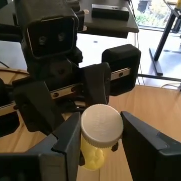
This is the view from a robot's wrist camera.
| the point at (56, 158) distance from lens (m) | 0.05 |
| the point at (69, 124) distance from lens (m) | 0.08 |
| the white cap @ (88, 128) distance from lens (m) | 0.09 |
| the point at (4, 104) distance from lens (m) | 0.15 |
